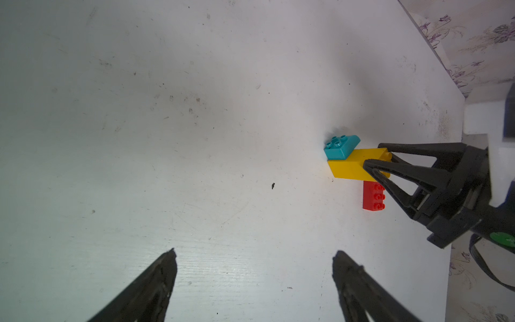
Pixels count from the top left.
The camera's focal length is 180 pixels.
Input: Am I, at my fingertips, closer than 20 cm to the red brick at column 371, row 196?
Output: no
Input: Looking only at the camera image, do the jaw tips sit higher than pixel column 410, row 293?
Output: yes
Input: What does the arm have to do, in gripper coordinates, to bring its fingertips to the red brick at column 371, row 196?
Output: right: 21.7 cm, down: 12.0 cm, forward: 20.5 cm
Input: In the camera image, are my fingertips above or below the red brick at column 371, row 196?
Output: below
